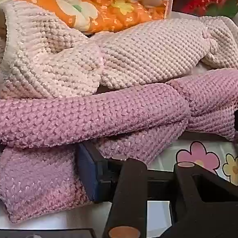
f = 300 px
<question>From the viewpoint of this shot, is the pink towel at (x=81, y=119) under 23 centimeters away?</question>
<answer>Yes.</answer>
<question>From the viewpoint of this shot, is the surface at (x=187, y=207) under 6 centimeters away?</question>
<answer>No.</answer>
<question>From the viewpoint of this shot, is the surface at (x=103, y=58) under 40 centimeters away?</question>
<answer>Yes.</answer>
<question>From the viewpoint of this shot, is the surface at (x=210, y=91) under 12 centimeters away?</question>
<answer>No.</answer>
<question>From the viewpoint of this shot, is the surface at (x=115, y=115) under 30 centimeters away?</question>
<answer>Yes.</answer>
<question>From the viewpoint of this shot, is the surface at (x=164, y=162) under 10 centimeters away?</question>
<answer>No.</answer>
